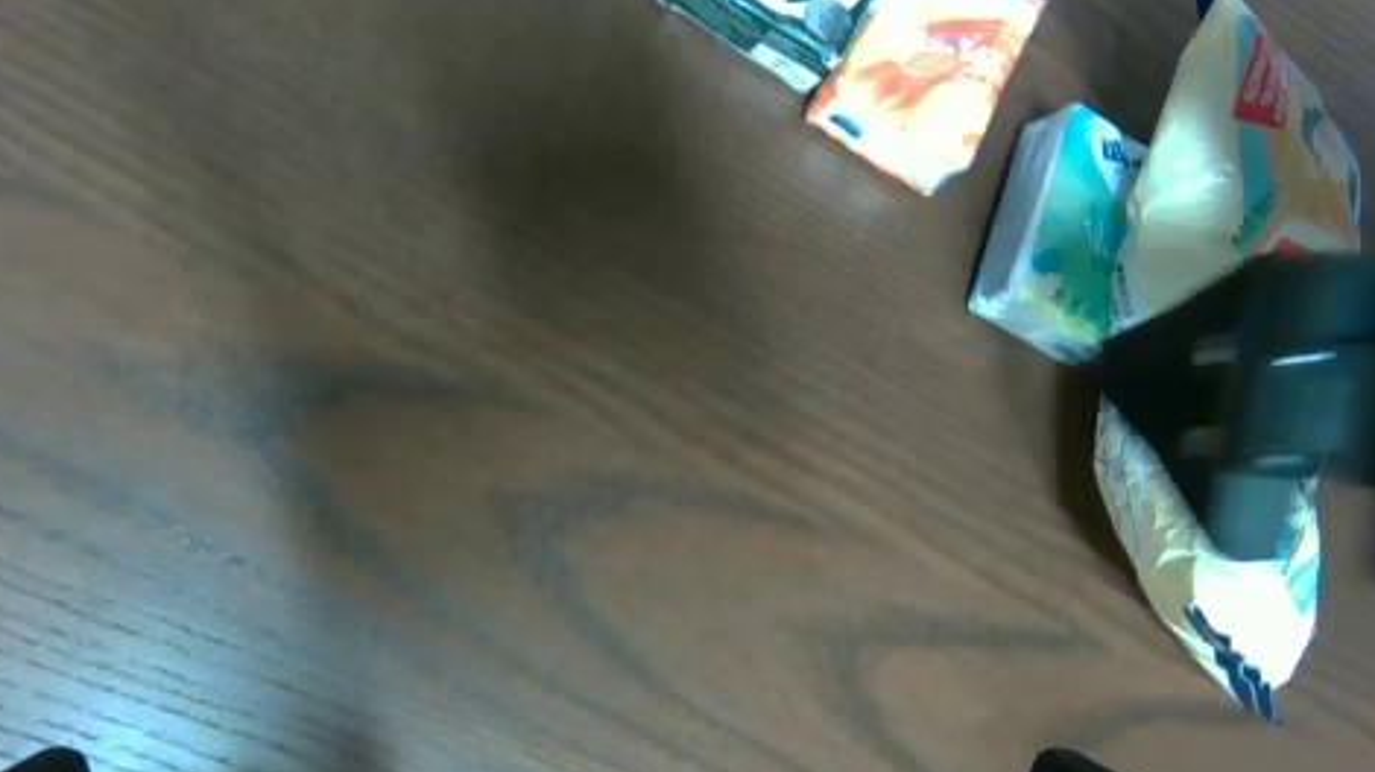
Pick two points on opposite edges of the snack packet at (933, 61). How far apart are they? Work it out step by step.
True size ≈ 5.1 cm
Opposite edges: (866, 22), (997, 99)
Apparent size = √((997 - 866)² + (99 - 22)²) = 152 px
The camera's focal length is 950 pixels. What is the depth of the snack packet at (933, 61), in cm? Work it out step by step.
Depth = focal length × true size / apparent size = 950 × 5.1 / 152 = 31.9 cm
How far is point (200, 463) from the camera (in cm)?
26.3
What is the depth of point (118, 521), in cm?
25.6
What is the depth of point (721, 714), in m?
0.298
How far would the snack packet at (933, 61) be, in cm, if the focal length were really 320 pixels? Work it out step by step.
Depth = focal length × true size / apparent size = 320 × 5.1 / 152 = 10.7 cm
